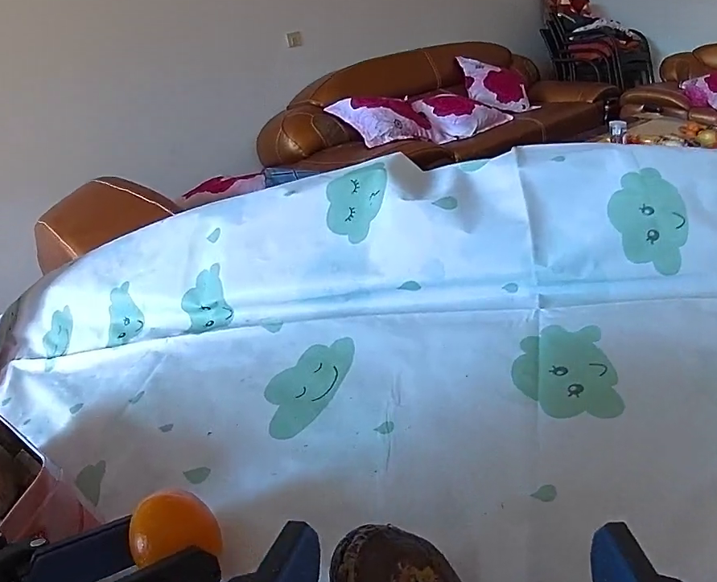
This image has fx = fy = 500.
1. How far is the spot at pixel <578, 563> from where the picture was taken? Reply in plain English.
The camera is 12.1 centimeters from the spot at pixel <578, 563>.
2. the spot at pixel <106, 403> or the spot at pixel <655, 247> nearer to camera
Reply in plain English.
That's the spot at pixel <655, 247>.
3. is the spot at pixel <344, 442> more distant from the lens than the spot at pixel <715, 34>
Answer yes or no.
No
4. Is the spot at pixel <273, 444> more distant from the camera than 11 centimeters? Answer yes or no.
Yes
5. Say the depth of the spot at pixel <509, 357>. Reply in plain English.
Looks like 21.6 centimeters.
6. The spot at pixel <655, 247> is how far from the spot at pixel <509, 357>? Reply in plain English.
Roughly 10.5 centimeters in a straight line.
